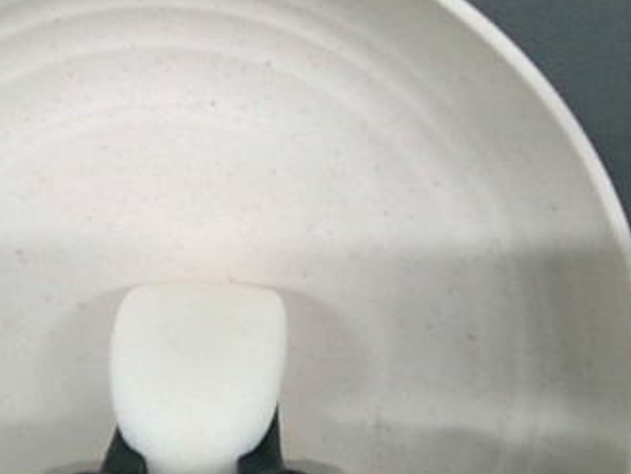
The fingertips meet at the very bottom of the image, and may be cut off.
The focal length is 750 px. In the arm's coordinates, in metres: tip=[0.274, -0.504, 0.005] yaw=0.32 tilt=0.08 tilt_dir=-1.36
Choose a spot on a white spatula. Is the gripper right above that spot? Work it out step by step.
White spatula: at (194, 380)
Going straight down, the gripper lands at: (204, 465)
Gap right in the picture ~ 0.001 m
Gap up in the picture ~ 0.032 m
Picture right, in the arm's axes = (cos(yaw), sin(yaw)) = (cos(0.32), sin(0.32)) = (0.949, 0.315)
Picture up, in the arm's axes = (-sin(yaw), cos(yaw)) = (-0.315, 0.949)
Move = gap right * picture right + gap up * picture up = 0.001 * (0.949, 0.315) + 0.032 * (-0.315, 0.949) = (-0.009, 0.031) m
Target = tip + move = (0.274, -0.504) + (-0.009, 0.031) = (0.265, -0.473) m
Length of the move = sqrt((-0.009)**2 + 0.031**2) = 0.032 m
Lined up (within 0.02 m)? 0.032 >= 0.02, so no
